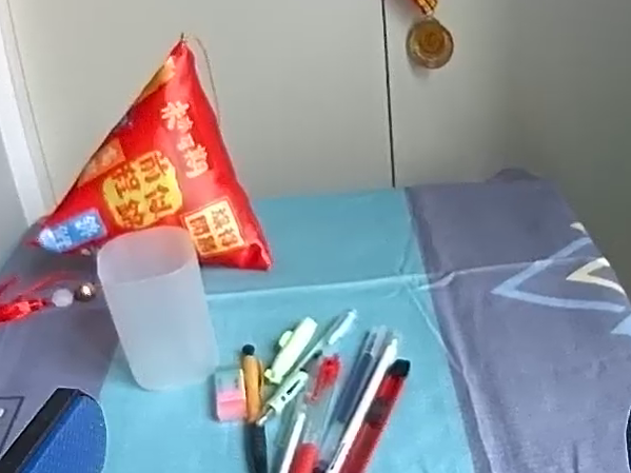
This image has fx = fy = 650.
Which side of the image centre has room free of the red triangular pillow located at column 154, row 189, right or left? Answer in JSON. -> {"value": "right"}
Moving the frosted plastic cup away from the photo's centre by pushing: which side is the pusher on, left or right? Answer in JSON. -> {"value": "right"}
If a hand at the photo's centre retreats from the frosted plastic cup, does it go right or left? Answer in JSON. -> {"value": "right"}
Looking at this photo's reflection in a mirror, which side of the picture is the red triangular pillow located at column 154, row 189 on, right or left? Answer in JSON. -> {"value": "right"}
